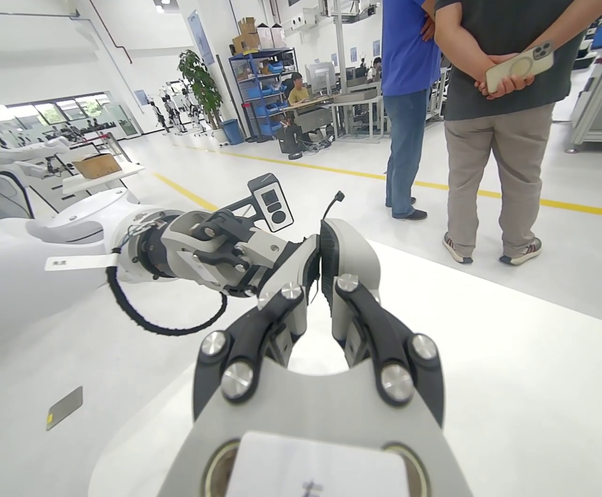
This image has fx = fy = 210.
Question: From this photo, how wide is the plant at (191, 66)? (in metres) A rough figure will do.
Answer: 0.5

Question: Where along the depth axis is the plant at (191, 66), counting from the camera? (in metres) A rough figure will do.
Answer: 4.3

